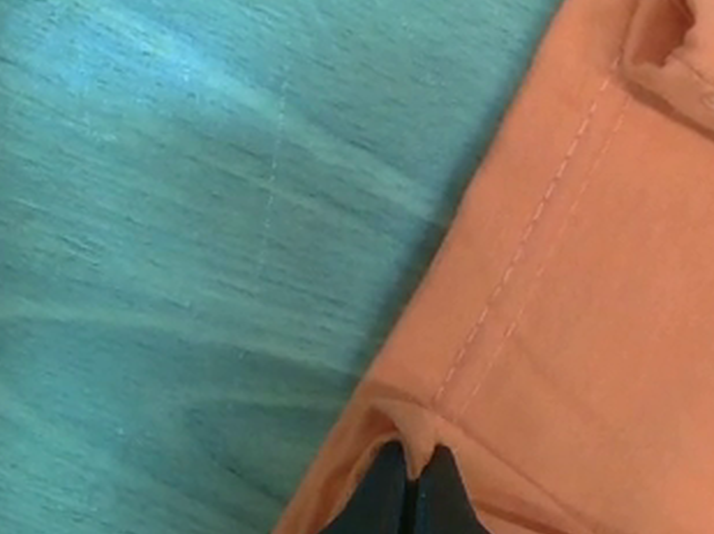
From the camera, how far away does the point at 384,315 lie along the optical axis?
0.156 metres

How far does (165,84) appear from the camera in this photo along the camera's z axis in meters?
0.150

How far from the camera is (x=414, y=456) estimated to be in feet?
0.508

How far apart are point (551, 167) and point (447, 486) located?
0.204 feet

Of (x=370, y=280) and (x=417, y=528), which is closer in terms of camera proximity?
(x=417, y=528)

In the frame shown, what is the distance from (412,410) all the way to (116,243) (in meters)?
0.056

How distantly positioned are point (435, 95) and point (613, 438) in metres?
0.069

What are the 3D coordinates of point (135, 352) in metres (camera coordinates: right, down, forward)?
(-0.036, 0.015, 0.154)

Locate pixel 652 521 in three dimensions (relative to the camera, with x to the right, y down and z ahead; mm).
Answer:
(56, 48, 163)

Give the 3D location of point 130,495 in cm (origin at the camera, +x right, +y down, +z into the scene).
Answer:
(-3.9, 3.9, 15.7)

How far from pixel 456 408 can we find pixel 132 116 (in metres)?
0.072

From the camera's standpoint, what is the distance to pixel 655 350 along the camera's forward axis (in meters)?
0.159

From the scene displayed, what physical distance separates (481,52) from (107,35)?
59 millimetres

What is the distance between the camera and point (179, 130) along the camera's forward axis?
151mm

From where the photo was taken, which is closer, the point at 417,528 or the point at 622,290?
the point at 417,528

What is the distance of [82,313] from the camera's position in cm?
15.3

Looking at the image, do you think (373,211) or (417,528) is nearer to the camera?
(417,528)

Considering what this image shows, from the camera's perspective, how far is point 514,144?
15.4cm

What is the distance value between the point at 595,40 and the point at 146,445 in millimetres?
102

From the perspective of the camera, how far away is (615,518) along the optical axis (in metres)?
0.162

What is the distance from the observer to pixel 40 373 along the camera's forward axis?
153mm
